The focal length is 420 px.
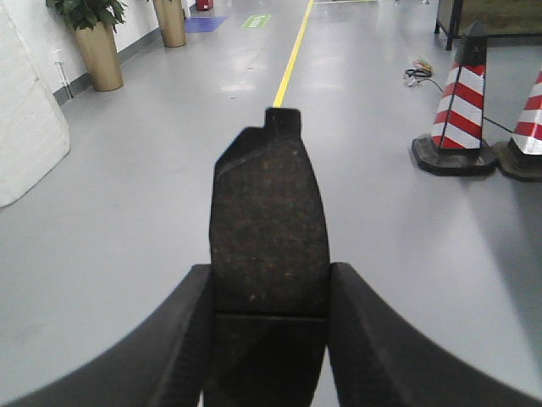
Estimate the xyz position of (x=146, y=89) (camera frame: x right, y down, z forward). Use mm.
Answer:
(-1018, -836, 3473)

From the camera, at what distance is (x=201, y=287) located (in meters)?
0.11

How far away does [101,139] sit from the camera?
270.7 centimetres

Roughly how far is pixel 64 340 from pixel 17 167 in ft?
3.73

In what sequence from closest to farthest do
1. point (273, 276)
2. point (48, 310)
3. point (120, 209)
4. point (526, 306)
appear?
point (273, 276)
point (526, 306)
point (48, 310)
point (120, 209)

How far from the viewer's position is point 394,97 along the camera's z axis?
2.93 metres

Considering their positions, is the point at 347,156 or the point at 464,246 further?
the point at 347,156

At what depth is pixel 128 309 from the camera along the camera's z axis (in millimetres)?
1467

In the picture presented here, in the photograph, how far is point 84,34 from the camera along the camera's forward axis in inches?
126.38

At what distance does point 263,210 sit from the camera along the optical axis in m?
0.13

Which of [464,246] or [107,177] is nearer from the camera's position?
[464,246]

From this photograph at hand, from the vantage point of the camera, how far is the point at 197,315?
0.10 metres

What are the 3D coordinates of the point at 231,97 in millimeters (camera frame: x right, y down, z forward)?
(-291, -706, 3164)

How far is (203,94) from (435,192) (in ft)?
6.54

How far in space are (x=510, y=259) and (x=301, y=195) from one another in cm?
169.3

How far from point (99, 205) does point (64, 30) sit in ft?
6.31

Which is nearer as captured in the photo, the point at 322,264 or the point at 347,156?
the point at 322,264

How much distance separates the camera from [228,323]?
0.12 meters

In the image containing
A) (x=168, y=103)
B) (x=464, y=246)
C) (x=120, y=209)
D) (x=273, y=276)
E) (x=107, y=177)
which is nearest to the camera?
(x=273, y=276)

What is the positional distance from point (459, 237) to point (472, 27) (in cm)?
92.7

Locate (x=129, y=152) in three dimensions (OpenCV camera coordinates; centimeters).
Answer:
(-83.7, -22.9, 251.0)

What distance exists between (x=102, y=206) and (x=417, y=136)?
1754 mm

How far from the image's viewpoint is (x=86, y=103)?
329.2cm
